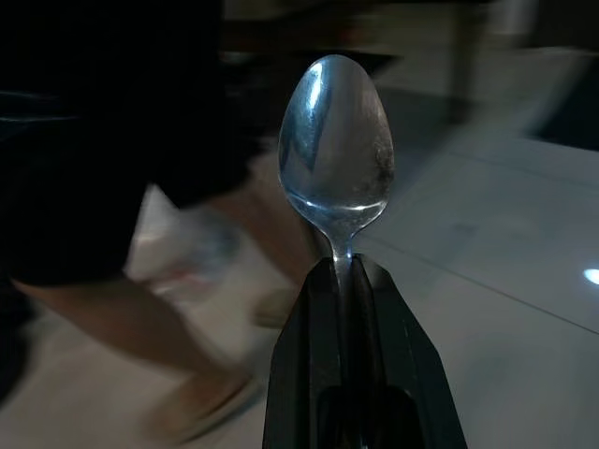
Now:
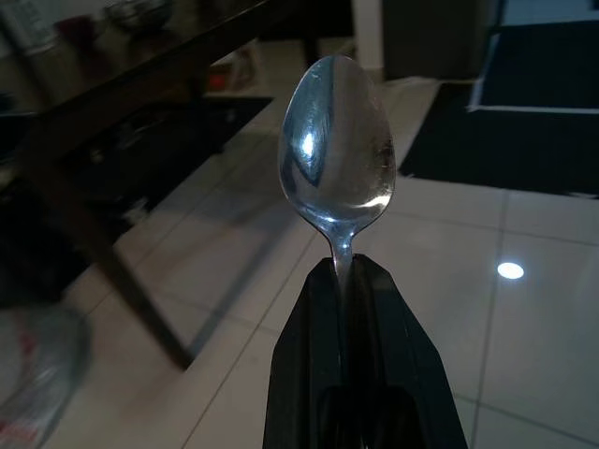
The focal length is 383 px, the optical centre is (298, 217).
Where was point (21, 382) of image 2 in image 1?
[199, 243]
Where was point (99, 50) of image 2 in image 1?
out of view
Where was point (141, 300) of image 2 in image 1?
hidden
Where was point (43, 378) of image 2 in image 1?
[211, 247]
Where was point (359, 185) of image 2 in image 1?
moved
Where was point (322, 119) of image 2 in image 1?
moved
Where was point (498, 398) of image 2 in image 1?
out of view
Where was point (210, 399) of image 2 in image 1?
hidden
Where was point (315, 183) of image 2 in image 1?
moved
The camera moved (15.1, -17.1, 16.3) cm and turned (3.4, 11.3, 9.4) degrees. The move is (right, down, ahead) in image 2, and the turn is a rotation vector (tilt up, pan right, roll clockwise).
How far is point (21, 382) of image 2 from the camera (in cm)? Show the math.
Same point in image 1: (199, 243)
Lens distortion: small
With the camera's turn undone = (199, 243) rotated by (-3.4, -11.3, -9.4) degrees = (120, 292)
Disparity in x = 120 - 21 = 99 px
Pixels from centre = 120 - 298 = -178 px
Depth = (focal length · move right - pixels from centre · move ahead) / disparity = (383 · 15.1 - (-178) · 16.3) / 99 = (5783.3 - (-2901.4)) / 99 = 8684.7 / 99 = 87.7 cm
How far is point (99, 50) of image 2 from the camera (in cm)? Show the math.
Same point in image 1: out of view, so can't triangulate
Depth ≈ 87.9 cm
